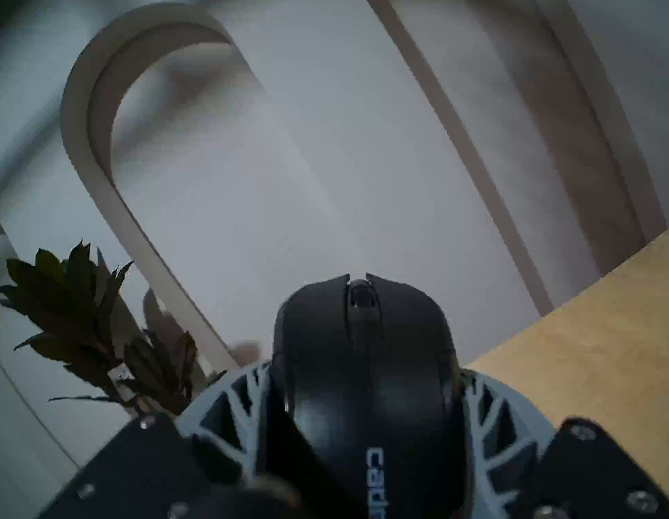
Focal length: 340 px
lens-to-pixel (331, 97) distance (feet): 4.1
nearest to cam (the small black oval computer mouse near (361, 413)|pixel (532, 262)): small black oval computer mouse near (361, 413)
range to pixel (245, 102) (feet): 4.7
